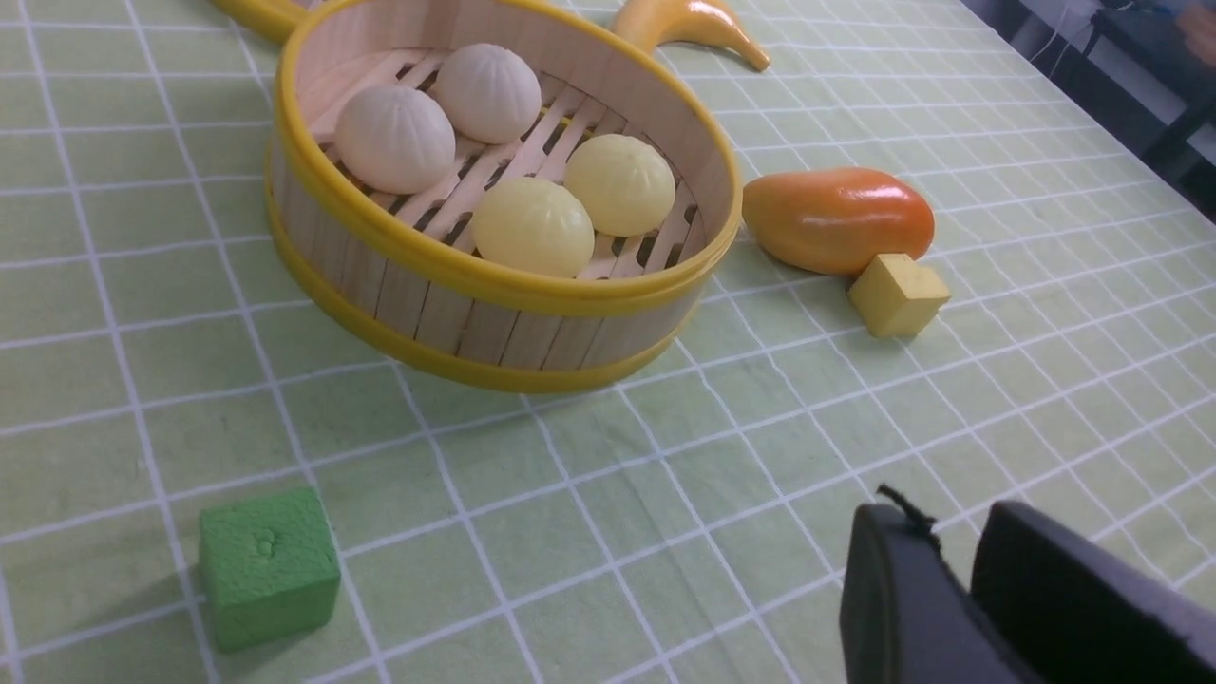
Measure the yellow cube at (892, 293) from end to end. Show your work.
Real size ≈ 5.0 cm
Opposite edges: (863, 270), (928, 323)
Size in the image = sqrt((928 - 863)^2 + (323 - 270)^2) = 84 px
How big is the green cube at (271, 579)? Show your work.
Real size ≈ 4.5 cm
Opposite edges: (254, 499), (284, 635)
Size in the image = sqrt((284 - 254)^2 + (635 - 499)^2) = 139 px
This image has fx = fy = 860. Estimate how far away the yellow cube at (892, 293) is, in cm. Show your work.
Distance = focal length * real size / size in the image = 860 * 5.0 / 84 = 51.2 cm
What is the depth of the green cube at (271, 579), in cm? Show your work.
Distance = focal length * real size / size in the image = 860 * 4.5 / 139 = 27.8 cm
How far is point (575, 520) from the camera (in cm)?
34.8
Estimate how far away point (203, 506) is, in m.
0.298
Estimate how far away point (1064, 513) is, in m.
0.466
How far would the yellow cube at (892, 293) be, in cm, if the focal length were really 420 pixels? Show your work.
Distance = focal length * real size / size in the image = 420 * 5.0 / 84 = 25.0 cm
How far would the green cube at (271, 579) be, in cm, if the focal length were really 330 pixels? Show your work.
Distance = focal length * real size / size in the image = 330 * 4.5 / 139 = 10.7 cm
